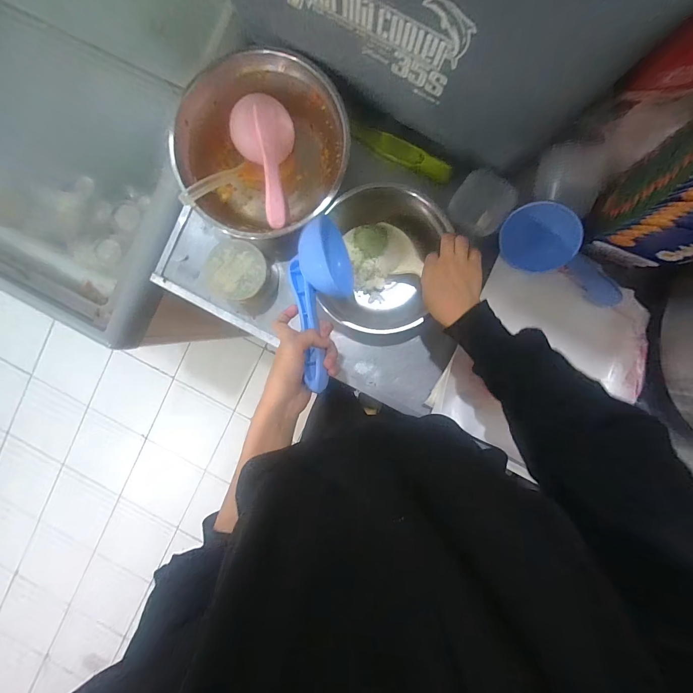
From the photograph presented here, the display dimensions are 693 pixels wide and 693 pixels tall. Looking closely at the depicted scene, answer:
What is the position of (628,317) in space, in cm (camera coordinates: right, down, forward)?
(41.3, -4.2, 47.9)

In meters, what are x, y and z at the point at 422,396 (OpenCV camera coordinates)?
(0.124, 0.082, 0.536)

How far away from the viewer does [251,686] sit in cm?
25.4

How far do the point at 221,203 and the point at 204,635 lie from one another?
0.552 meters

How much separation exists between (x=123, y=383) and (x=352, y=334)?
4.486 feet

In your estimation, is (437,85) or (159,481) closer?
(437,85)

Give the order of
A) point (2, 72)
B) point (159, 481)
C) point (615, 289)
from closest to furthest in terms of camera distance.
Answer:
point (615, 289)
point (2, 72)
point (159, 481)

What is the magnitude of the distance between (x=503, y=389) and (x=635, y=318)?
0.274 metres

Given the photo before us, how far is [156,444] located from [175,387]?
0.288 m

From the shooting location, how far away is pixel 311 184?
1.762ft

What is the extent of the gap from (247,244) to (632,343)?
1.892ft

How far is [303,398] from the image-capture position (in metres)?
0.341

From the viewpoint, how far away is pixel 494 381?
385 mm

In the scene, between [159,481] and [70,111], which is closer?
[70,111]

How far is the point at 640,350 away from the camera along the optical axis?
0.472 metres

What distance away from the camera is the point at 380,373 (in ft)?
1.783

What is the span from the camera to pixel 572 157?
442 mm

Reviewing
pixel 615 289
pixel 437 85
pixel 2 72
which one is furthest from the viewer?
pixel 2 72

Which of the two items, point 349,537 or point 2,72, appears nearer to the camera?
point 349,537

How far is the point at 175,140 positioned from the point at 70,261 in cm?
33.8

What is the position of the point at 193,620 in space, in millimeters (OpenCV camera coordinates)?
(-115, 206, 246)

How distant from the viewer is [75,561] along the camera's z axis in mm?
1521

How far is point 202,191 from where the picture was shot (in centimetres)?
48.2
